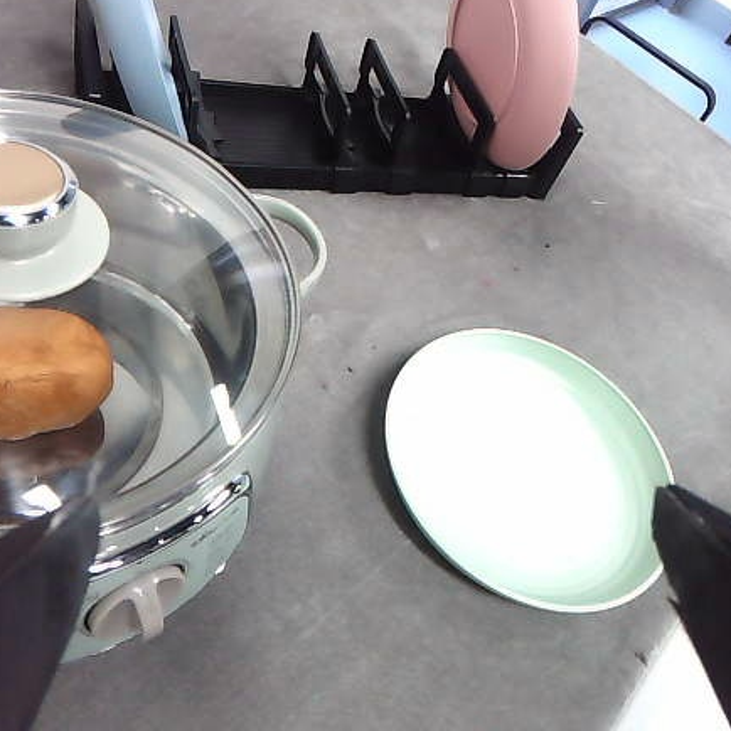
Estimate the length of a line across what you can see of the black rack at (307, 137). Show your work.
Physical span: about 12.0 cm
Opposite edges: (364, 188), (379, 49)
Apparent span = sqrt((379 - 364)^2 + (188 - 49)^2) = 140 px
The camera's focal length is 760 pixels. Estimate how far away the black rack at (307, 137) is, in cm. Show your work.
Distance from the camera = focal length * physical span / apparent span = 760 * 12.0 / 140 = 65.1 cm
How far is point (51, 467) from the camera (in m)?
0.380
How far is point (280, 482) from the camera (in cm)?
45.5
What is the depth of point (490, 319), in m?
0.601
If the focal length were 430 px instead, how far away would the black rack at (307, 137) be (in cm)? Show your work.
Distance from the camera = focal length * physical span / apparent span = 430 * 12.0 / 140 = 36.9 cm
